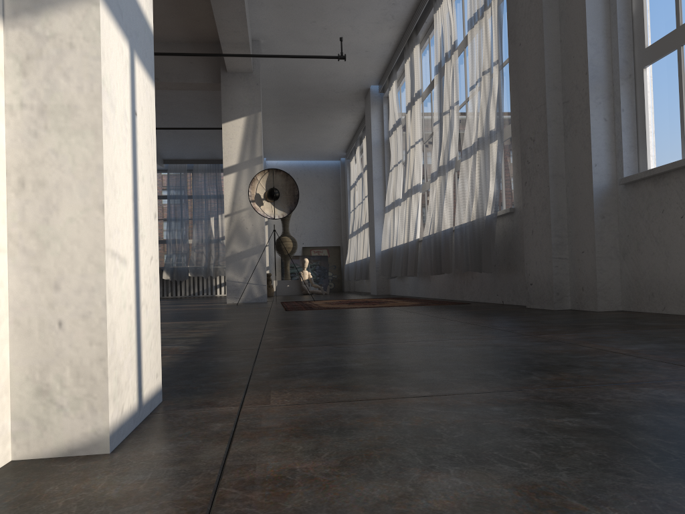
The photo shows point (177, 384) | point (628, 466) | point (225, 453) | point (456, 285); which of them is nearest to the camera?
point (628, 466)

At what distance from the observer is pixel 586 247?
13.2 feet

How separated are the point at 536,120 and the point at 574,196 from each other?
69 centimetres

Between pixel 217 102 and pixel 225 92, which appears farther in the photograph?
pixel 217 102

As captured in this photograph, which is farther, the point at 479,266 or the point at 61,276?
the point at 479,266

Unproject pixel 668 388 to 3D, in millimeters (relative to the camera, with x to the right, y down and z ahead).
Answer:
(625, 246, 1230)

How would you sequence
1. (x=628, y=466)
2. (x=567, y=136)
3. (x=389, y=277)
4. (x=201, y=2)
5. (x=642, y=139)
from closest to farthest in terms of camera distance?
(x=628, y=466) < (x=642, y=139) < (x=567, y=136) < (x=201, y=2) < (x=389, y=277)

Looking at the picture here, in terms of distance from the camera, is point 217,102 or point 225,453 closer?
point 225,453

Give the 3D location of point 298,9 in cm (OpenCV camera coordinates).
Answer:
(-94, -353, 803)

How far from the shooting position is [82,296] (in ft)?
2.87

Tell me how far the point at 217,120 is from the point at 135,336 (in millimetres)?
13007

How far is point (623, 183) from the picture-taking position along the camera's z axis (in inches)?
150

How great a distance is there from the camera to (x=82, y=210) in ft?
2.88

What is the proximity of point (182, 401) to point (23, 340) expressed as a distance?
0.45 metres

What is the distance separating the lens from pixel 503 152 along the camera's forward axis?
18.9ft

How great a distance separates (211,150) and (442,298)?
1056cm

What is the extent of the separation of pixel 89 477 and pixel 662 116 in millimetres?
3817

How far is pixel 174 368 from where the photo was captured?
179 cm

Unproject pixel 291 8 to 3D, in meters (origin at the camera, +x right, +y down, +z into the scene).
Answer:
(-1.03, -3.52, 7.98)

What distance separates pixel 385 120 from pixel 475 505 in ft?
36.4

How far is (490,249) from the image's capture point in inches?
207

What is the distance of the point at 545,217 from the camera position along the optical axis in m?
4.36

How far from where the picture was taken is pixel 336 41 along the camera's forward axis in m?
9.11
